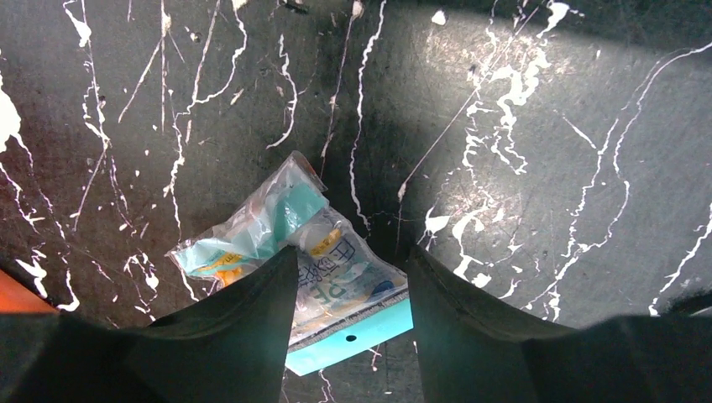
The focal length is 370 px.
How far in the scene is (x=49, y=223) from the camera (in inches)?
6.25

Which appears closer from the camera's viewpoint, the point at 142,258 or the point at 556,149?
the point at 556,149

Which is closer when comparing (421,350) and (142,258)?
(421,350)

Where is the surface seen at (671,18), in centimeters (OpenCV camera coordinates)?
(9.9, -5.8, 11.3)

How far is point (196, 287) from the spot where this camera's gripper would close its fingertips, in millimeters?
76

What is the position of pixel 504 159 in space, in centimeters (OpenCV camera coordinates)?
(5.5, -1.7, 13.4)

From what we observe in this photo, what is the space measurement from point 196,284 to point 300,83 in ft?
0.34

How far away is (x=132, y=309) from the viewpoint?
0.17 meters

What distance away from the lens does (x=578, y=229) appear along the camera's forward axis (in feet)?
0.47

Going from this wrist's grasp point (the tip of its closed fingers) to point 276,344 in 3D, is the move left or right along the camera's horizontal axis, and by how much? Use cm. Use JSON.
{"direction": "left", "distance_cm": 2.2}

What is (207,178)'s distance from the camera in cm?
14.5

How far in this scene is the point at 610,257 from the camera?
147 millimetres

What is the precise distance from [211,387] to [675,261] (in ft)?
0.58

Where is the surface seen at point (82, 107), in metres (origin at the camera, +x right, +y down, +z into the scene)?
(-0.104, -0.037, 0.137)

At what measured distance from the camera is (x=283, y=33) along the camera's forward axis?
12.2cm

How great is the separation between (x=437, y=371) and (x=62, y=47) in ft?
0.54

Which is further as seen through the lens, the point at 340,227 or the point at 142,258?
the point at 142,258

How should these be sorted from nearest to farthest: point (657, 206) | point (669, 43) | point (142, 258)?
point (669, 43)
point (657, 206)
point (142, 258)

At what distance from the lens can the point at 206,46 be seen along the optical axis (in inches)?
4.95

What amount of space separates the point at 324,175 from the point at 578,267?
11.1 cm

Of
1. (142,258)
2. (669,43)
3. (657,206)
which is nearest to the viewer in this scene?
(669,43)

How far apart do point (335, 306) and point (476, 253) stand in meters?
0.06

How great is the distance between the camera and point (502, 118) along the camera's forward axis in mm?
129

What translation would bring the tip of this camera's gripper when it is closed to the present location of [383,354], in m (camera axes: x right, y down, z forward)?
(0.015, 0.053, 0.026)

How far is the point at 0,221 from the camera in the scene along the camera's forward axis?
160mm

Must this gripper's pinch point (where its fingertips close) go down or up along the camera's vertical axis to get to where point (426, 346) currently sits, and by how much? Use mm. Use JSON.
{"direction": "down", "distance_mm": 24}

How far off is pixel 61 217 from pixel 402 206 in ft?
0.48
